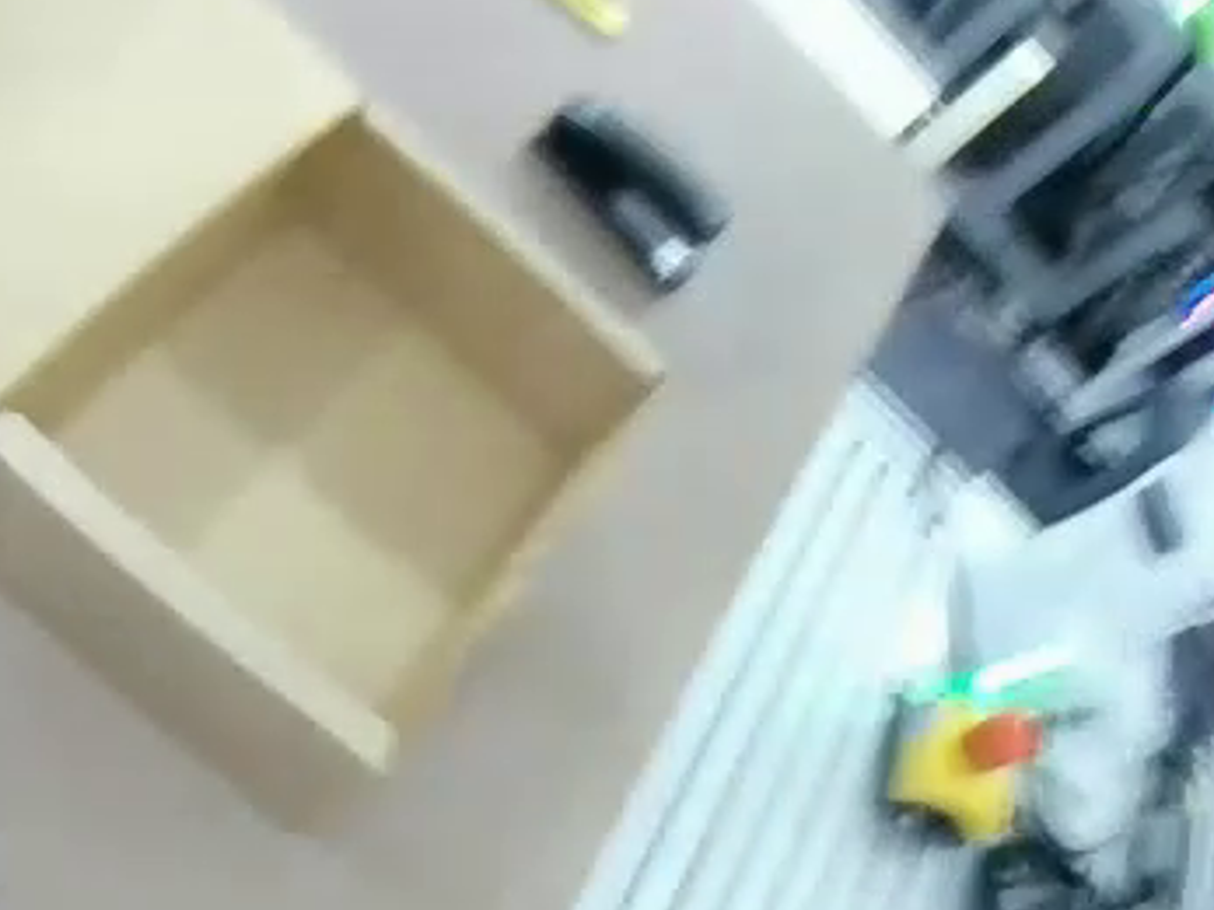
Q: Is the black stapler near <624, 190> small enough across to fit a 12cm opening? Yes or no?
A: Yes
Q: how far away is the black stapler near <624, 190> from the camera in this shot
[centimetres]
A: Approx. 67.7cm
